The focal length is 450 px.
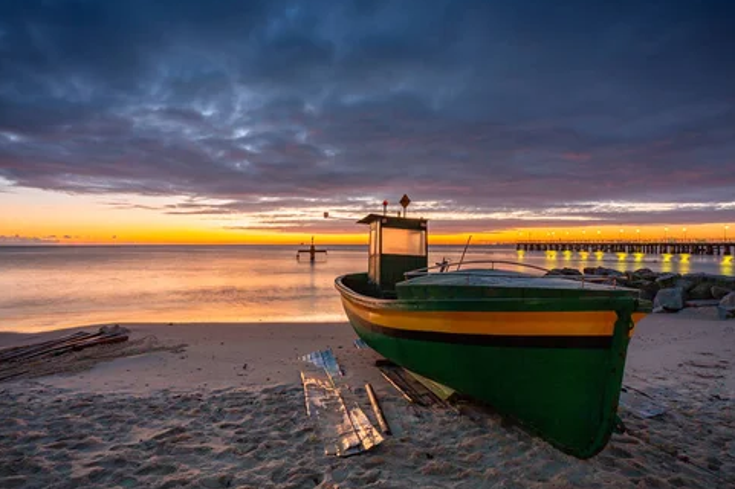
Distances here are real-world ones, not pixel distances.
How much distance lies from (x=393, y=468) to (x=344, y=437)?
89 centimetres

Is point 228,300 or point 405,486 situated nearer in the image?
point 405,486

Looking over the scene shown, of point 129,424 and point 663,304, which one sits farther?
point 663,304

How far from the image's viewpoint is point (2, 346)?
1204 cm

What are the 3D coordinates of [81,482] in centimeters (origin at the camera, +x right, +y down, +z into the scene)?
(-284, 237, 447)

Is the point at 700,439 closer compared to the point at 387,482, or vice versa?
the point at 387,482

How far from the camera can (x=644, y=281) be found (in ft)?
76.5

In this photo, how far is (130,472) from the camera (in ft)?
15.4

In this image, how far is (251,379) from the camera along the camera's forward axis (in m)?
8.53

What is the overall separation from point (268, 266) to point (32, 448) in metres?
60.9

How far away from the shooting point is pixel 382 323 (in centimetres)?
790

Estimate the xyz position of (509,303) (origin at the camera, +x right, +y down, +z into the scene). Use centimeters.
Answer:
(160, 67, 513)

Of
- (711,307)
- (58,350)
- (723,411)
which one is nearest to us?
(723,411)

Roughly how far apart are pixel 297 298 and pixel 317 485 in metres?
23.8

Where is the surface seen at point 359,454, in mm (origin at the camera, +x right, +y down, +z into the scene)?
(-89, 2403, 5156)

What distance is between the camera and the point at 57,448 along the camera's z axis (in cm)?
525

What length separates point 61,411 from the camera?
6523 millimetres

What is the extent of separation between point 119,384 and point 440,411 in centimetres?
578

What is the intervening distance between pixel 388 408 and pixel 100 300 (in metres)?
25.6

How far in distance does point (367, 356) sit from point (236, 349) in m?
3.37

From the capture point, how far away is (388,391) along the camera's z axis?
25.2ft

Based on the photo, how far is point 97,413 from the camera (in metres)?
6.50

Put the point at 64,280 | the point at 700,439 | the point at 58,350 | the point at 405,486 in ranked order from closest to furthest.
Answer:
the point at 405,486 → the point at 700,439 → the point at 58,350 → the point at 64,280
